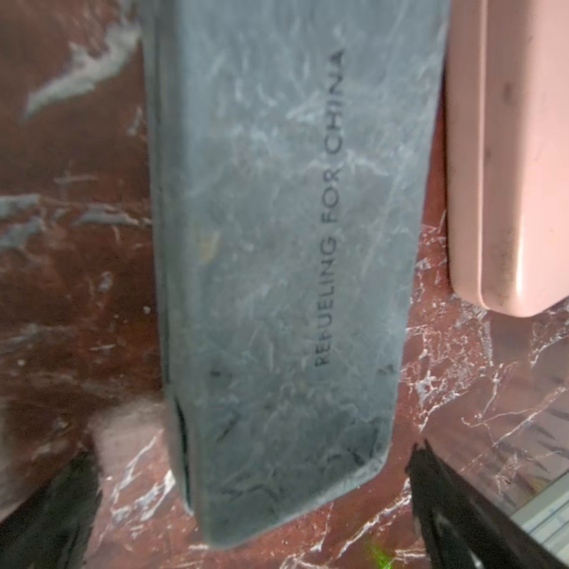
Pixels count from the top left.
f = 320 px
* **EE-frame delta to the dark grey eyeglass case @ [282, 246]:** Right by 6 mm, up by 63 mm, forward by 3 mm
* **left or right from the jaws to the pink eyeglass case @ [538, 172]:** Right
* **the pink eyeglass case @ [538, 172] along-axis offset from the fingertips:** 46 mm
